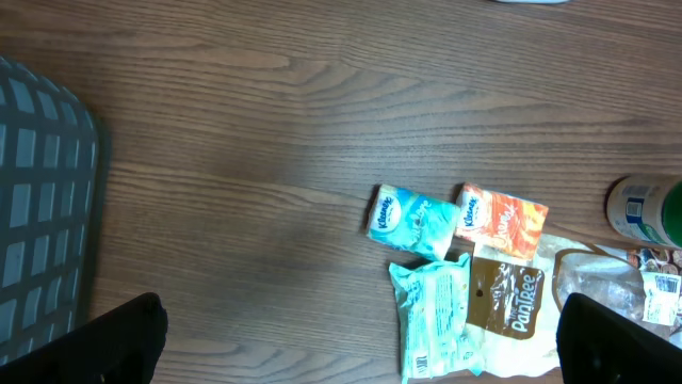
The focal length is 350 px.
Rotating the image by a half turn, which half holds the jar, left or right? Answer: Left
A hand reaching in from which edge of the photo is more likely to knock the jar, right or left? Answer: Right
